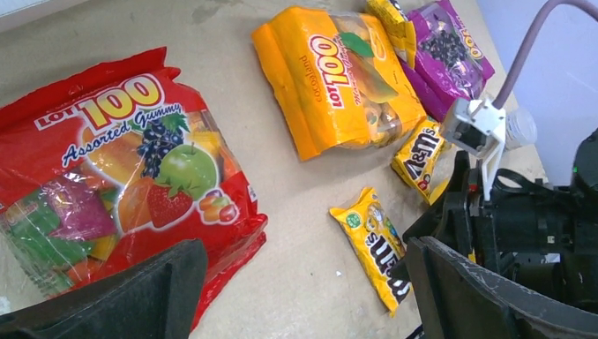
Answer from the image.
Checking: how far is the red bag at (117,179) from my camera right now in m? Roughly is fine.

About 0.21 metres

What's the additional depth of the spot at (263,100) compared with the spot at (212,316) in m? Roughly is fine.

About 0.08 metres

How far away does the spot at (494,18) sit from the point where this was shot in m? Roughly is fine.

About 0.71 metres

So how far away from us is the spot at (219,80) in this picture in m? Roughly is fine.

About 0.35 metres

